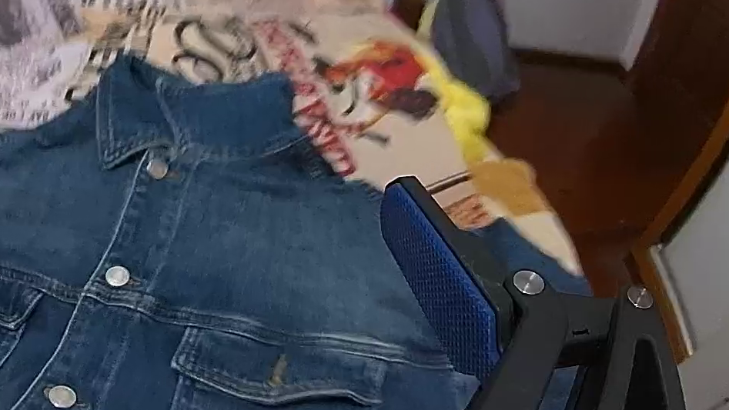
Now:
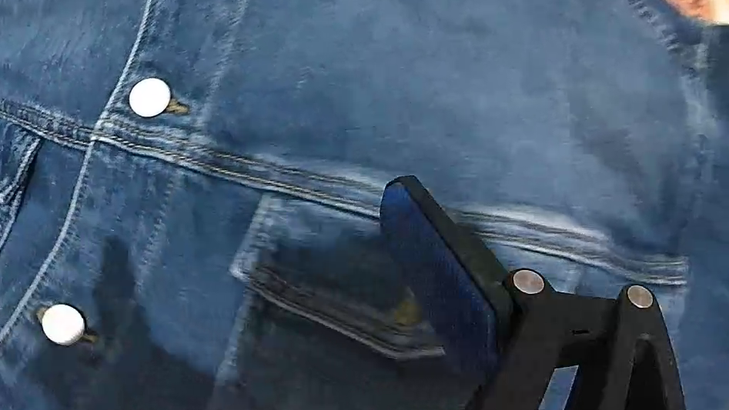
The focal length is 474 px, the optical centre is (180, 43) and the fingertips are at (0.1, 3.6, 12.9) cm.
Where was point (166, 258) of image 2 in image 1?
[128, 360]
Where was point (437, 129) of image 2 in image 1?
[286, 296]
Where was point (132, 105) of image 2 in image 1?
[106, 279]
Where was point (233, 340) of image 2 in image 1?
[175, 401]
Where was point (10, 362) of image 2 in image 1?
out of view
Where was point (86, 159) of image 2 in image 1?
[77, 306]
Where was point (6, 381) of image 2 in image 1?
out of view
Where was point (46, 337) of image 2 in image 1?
[50, 403]
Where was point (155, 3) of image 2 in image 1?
[121, 226]
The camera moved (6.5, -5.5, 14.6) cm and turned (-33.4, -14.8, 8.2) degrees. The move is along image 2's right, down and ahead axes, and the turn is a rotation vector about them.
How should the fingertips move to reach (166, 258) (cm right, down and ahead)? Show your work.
Match in image 1: (128, 360)
Lens distortion: too large to triangulate
Depth by eye ≈ 16.8 cm
Right of the camera ≈ -0.5 cm
Down from the camera ≈ 8.2 cm
From the fingertips = (right, down, depth) − fingertips = (-0.5, 8.2, 16.8) − (0.1, 3.6, 12.9) = (-0.6, 4.6, 3.9) cm
Between the fingers? no
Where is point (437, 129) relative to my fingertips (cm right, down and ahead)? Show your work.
Match in image 1: (286, 296)
Lens distortion: too large to triangulate
Depth by eye ≈ 16.1 cm
Right of the camera ≈ 9.9 cm
Down from the camera ≈ 3.3 cm
From the fingertips = (right, down, depth) − fingertips = (9.9, 3.3, 16.1) − (0.1, 3.6, 12.9) = (9.8, -0.3, 3.2) cm
Between the fingers? no
